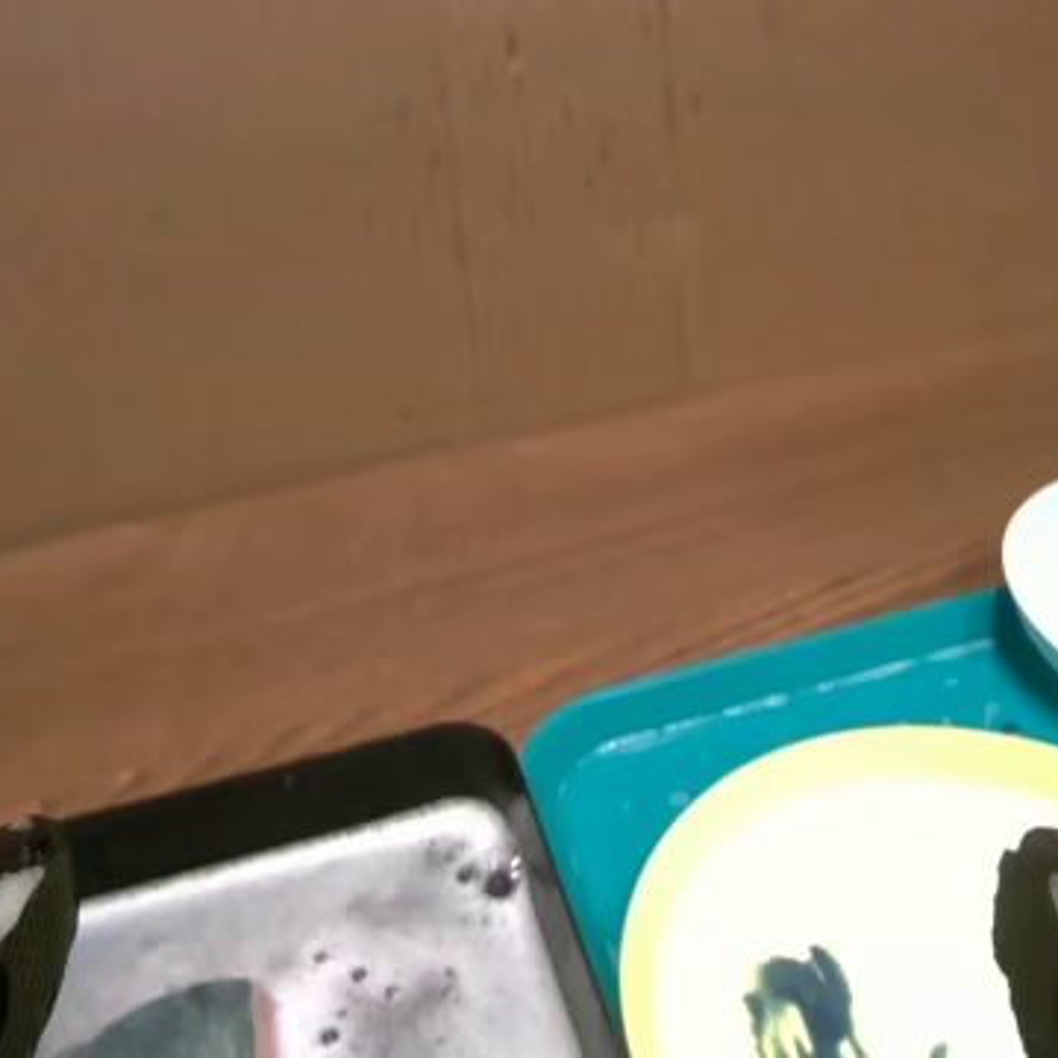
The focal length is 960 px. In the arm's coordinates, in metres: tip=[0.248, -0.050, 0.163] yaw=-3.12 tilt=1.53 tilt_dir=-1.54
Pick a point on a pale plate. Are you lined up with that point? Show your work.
Pale plate: pixel (839, 850)
Where the gripper would land if it went straight down: below the picture
Error right in the picture ~ 0.079 m
Error up in the picture ~ 0.150 m
Picture right, in the arm's axes = (cos(yaw), sin(yaw)) = (cos(-3.12), sin(-3.12)) = (-1.000, -0.022)
Picture up, in the arm's axes = (-sin(yaw), cos(yaw)) = (0.022, -1.000)
Move = error right * picture right + error up * picture up = 0.079 * (-1.000, -0.022) + 0.150 * (0.022, -1.000) = (-0.076, -0.152) m
New position = tip + move = (0.248, -0.050) + (-0.076, -0.152) = (0.172, -0.202) m
Distance to move = sqrt((-0.076)**2 + (-0.152)**2) = 0.170 m
Lined up (within 0.02 m)? 0.170 >= 0.02, so no
